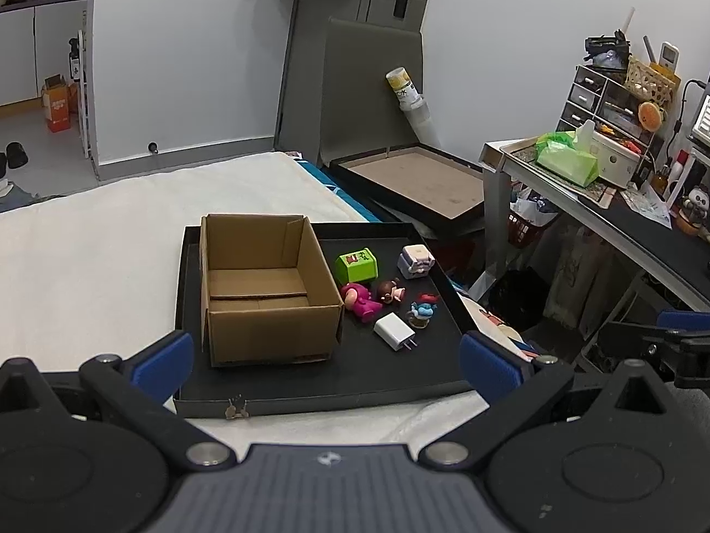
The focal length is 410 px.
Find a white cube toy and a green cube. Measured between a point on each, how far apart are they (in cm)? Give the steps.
White cube toy: at (417, 261), depth: about 65.8 cm
Green cube: at (357, 266), depth: about 61.9 cm
Difference across the image: about 10.2 cm
Depth difference = 65.8 - 61.9 = 3.9 cm
Distance = sqrt(difference across the image^2 + depth difference^2) = sqrt(10.2^2 + 3.9^2) = 10.9 cm
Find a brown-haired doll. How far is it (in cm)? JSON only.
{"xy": [391, 291], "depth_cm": 61.3}
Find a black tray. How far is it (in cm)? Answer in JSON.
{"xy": [365, 381], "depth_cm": 49.9}
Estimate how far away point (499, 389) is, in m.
0.105
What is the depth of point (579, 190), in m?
0.552
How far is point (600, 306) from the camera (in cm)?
79.4
